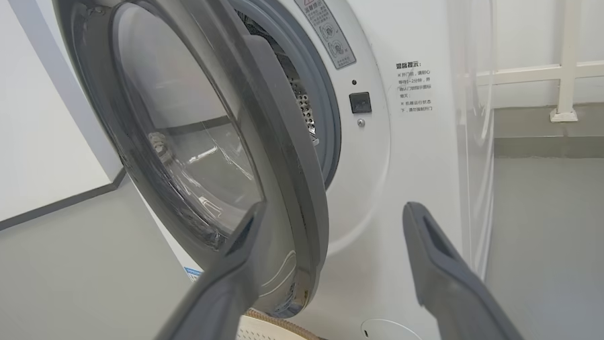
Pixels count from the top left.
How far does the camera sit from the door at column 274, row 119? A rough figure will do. It's about 0.20 meters away.
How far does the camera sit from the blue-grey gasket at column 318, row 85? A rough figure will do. It's about 0.34 meters away.
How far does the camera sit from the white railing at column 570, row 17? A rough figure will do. It's about 0.72 meters away.
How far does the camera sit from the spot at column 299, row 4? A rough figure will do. It's about 0.30 meters away.
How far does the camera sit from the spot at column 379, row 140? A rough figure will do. It's about 0.33 meters away.
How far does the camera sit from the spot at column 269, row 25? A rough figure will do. It's about 0.32 meters away.
